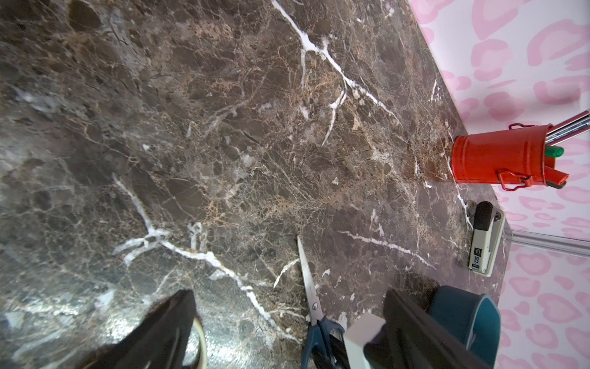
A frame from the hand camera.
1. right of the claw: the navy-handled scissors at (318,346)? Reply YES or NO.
YES
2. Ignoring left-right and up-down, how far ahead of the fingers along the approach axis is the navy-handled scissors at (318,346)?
65mm
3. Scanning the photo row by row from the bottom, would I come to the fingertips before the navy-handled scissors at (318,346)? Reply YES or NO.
NO
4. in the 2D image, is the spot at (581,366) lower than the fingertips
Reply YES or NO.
YES
